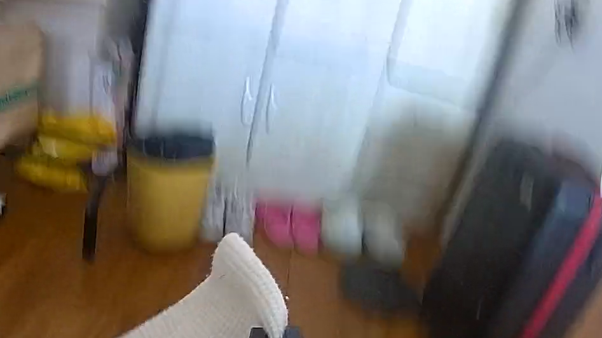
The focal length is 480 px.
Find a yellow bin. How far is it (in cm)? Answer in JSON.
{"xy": [168, 168], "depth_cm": 107.8}
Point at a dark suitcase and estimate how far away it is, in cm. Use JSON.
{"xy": [539, 234], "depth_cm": 71.7}
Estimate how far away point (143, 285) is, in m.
1.04
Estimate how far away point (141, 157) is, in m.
1.08
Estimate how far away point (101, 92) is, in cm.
134.1
